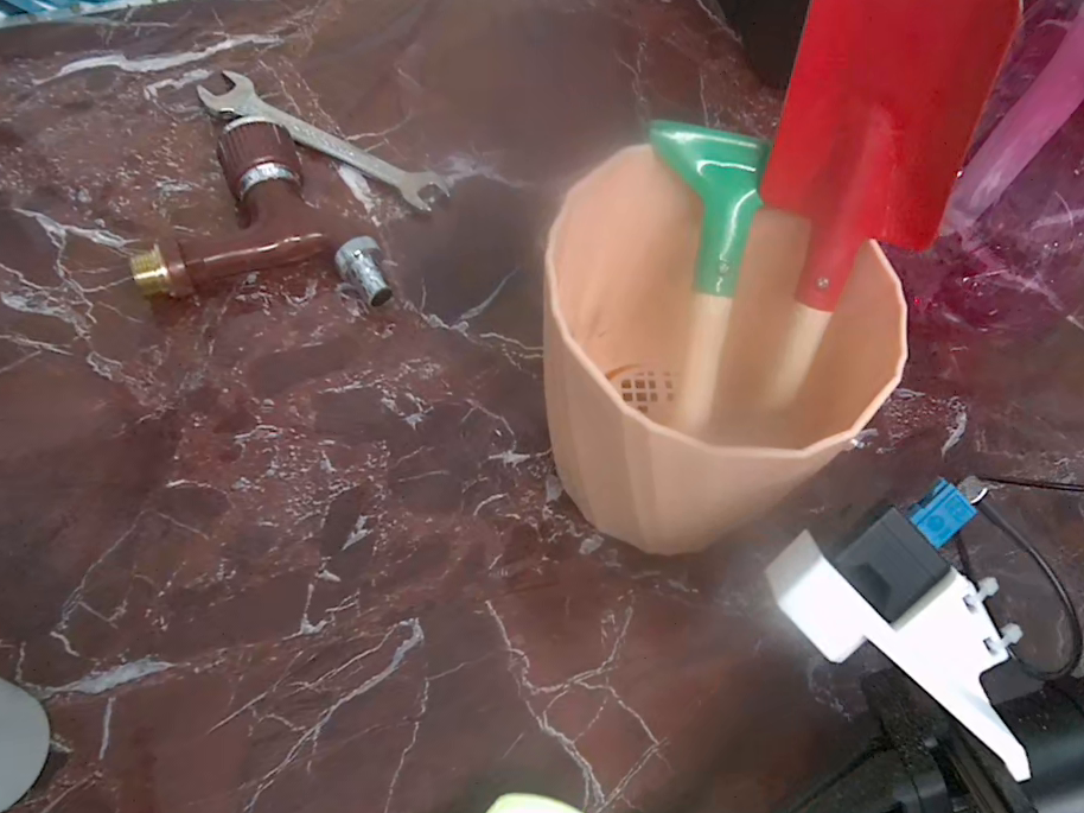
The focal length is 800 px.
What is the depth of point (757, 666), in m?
0.365
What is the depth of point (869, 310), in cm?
32.1
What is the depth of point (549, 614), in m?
0.358
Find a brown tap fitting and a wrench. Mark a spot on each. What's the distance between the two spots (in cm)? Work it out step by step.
Brown tap fitting: pixel (281, 226), depth ≈ 39.4 cm
Wrench: pixel (407, 186), depth ≈ 44.0 cm
Offset across the image ≈ 6.2 cm
Depth offset = 44.0 − 39.4 = 4.6 cm
Total distance = √(offset across the image² + depth offset²) = √(6.2² + 4.6²) = 7.7 cm
